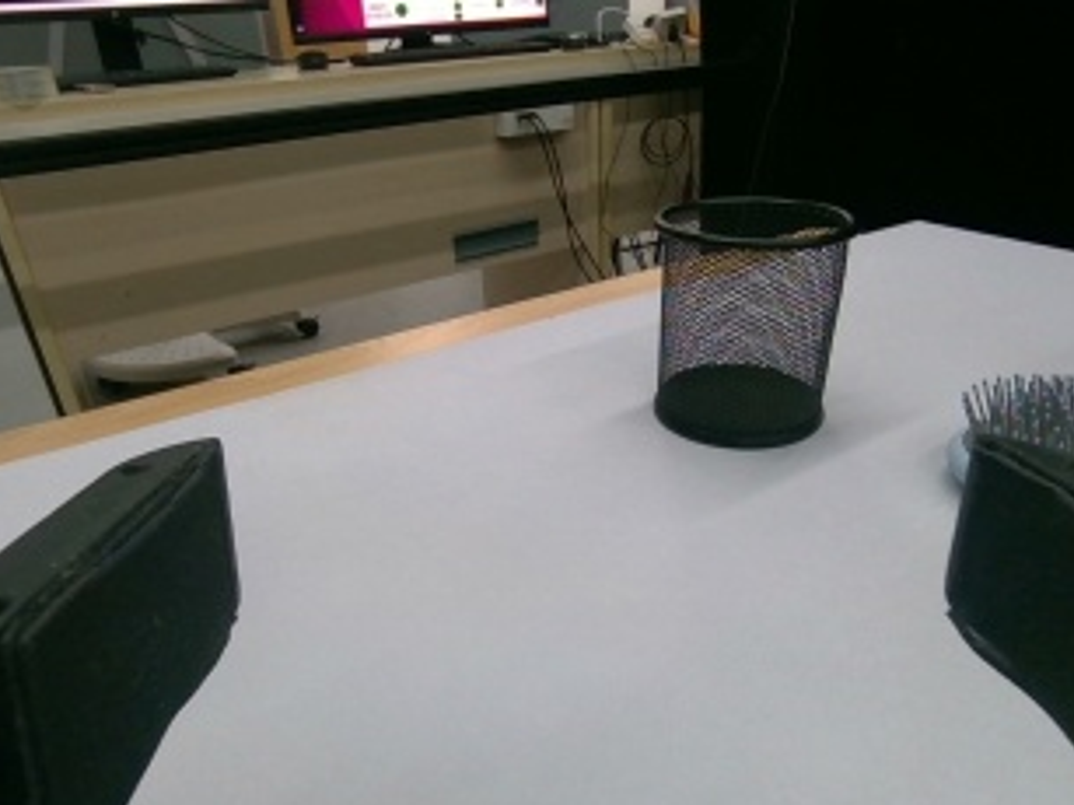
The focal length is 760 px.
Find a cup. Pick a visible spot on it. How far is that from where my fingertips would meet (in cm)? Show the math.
Where the fingertips would meet: at (573, 469), depth ≈ 11.4 cm
Cup: at (750, 250), depth ≈ 31.1 cm
Ahead = object depth - fingertip depth = 31.1 - 11.4 = 19.7 cm
Right of the fingertips ≈ 8.9 cm
Down from the fingertips ≈ -7.7 cm
Straight-line distance = √(ahead² + right² + down²) = √(19.7² + 8.9² + (-7.7)²) = 22.9 cm
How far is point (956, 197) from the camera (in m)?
1.425
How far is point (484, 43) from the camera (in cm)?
175.3
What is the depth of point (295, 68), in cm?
159.3
